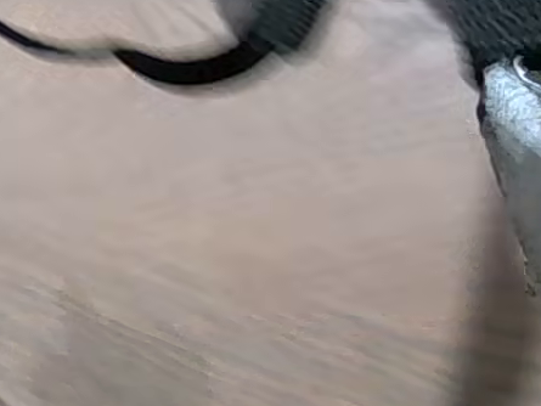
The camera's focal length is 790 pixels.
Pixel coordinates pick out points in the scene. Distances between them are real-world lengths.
Q1. How far are the spot at pixel column 479, row 164 and the spot at pixel column 10, row 84 from each other?
A1. 23.2 cm.

Q2. I need the actual distance from the spot at pixel column 213, row 327 to the spot at pixel column 507, row 288, not the on-screen one.
A2. 14.1 cm.

Q3. From this vantage point, how far off is the spot at pixel column 479, row 164?
A3. 28.7 cm.

